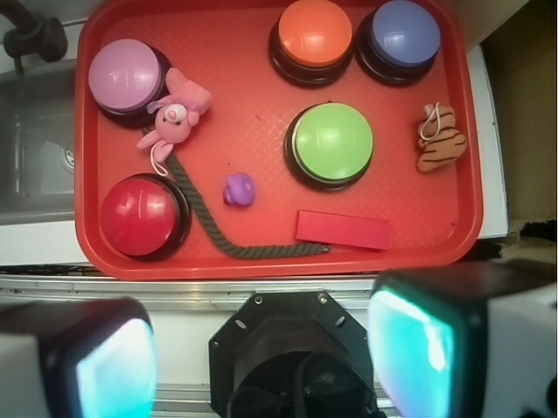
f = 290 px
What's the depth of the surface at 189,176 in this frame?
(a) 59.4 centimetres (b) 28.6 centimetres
(b)

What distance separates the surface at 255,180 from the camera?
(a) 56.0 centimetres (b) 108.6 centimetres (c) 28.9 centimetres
(c)

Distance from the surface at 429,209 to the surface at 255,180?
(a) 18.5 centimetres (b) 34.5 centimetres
(a)

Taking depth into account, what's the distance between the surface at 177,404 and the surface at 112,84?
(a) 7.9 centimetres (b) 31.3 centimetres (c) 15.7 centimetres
(b)

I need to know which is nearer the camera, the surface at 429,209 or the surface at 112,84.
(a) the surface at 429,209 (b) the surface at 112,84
(b)

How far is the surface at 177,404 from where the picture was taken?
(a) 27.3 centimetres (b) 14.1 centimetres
(a)

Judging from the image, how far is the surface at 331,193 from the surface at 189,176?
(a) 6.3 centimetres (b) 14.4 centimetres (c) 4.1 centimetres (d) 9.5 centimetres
(b)

